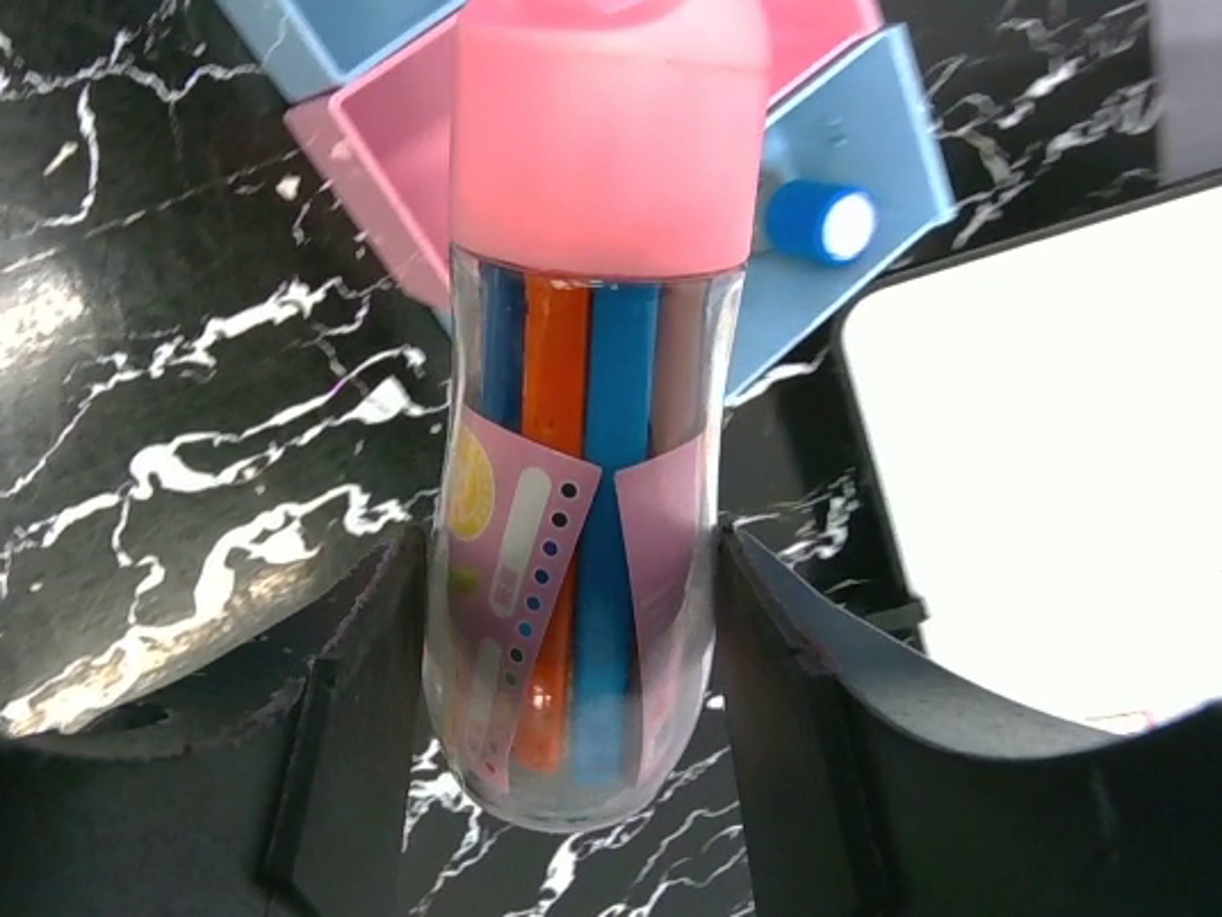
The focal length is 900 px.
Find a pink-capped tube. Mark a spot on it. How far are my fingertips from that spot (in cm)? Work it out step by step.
Where the fingertips would meet: pixel (572, 550), depth ≈ 14.9 cm
Pink-capped tube: pixel (612, 49), depth ≈ 10.2 cm
Forward = object depth - fingertip depth = 10.2 - 14.9 = -4.7 cm
Right of the fingertips ≈ 0.5 cm
Down from the fingertips ≈ -6.3 cm
Total distance = √(forward² + right² + down²) = √((-4.7)² + 0.5² + (-6.3)²) = 7.9 cm
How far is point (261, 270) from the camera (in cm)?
29.3
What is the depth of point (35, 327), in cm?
26.7
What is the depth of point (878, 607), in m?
0.446
